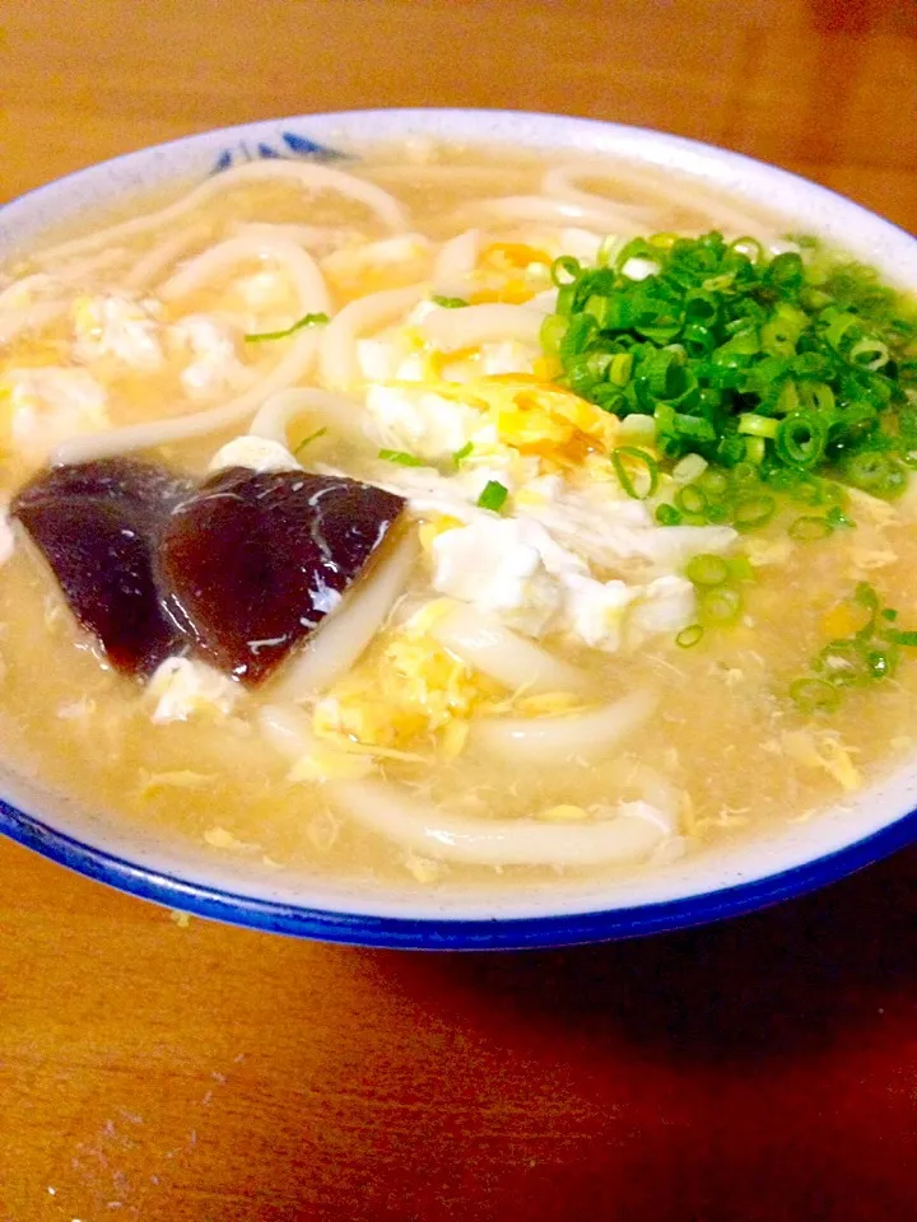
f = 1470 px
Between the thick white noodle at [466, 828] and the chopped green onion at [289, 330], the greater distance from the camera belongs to the chopped green onion.
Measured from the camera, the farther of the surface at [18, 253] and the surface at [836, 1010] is the surface at [18, 253].
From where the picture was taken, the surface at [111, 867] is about 214 mm away.
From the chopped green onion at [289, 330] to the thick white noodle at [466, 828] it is 135 mm.
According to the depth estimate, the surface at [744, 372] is 286 mm from the camera.
